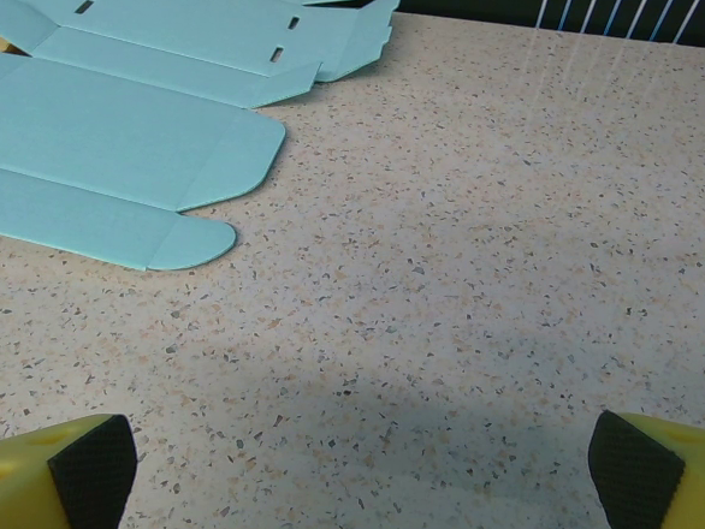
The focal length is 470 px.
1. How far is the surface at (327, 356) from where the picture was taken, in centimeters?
19.3 centimeters
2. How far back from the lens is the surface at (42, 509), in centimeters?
6.9 centimeters
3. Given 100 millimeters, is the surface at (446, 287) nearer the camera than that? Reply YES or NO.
NO
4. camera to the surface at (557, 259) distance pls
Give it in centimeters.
22.7 centimeters
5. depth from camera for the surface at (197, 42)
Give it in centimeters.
35.1 centimeters
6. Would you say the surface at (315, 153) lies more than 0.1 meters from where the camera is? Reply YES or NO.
YES
